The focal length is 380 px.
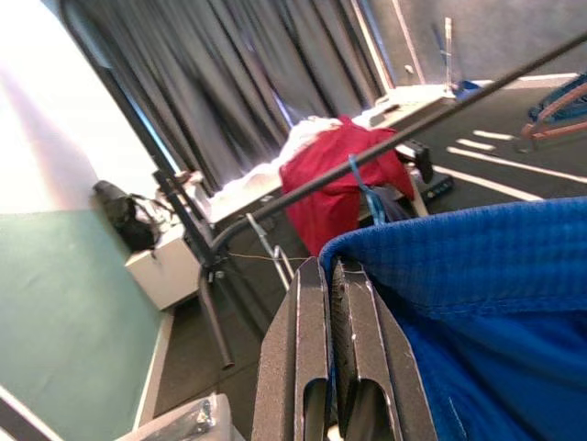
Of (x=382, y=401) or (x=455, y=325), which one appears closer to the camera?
(x=382, y=401)

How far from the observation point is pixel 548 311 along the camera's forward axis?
99 millimetres

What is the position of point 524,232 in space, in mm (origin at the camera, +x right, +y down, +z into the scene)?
(58, 3, 93)

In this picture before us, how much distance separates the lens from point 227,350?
52.7 centimetres

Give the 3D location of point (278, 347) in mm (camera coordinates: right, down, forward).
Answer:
(-3, 25, 71)

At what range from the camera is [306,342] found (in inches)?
2.75

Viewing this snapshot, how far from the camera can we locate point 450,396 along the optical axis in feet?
0.301

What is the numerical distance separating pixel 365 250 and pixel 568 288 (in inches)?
2.20

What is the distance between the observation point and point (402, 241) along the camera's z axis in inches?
3.57

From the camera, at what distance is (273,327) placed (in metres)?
0.077

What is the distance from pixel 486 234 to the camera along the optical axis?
94 millimetres

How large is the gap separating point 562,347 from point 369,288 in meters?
0.060

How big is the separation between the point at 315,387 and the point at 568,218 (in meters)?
0.074

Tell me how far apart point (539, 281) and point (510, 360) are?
0.023 m

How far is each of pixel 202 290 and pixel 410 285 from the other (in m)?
0.543

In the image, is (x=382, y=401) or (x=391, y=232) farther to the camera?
(x=391, y=232)

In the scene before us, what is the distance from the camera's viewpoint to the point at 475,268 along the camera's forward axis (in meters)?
0.096

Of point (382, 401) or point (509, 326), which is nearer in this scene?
point (382, 401)

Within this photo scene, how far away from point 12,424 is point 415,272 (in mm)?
1197

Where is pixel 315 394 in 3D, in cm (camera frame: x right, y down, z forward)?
(0.3, 3.0, 6.3)

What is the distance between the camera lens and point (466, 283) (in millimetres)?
97
